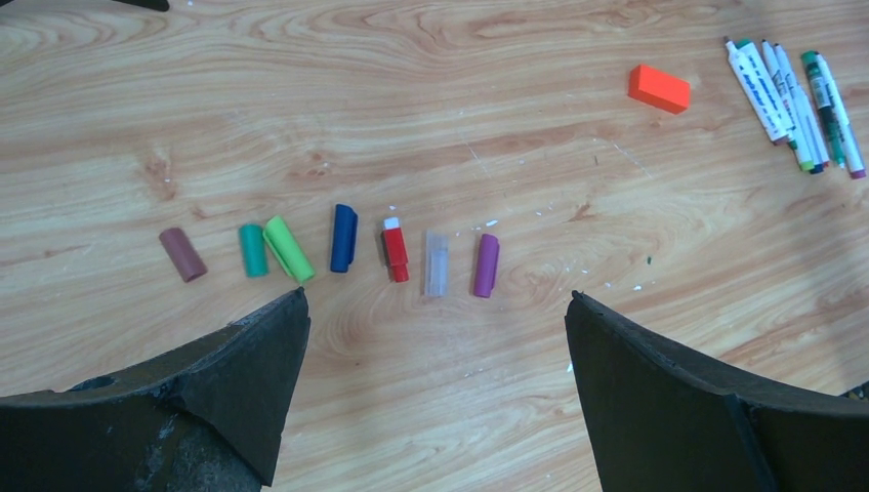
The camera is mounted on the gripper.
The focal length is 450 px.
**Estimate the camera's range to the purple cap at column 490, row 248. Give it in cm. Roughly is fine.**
30

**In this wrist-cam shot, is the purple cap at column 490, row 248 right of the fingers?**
yes

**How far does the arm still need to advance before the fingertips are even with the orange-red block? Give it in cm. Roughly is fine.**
25

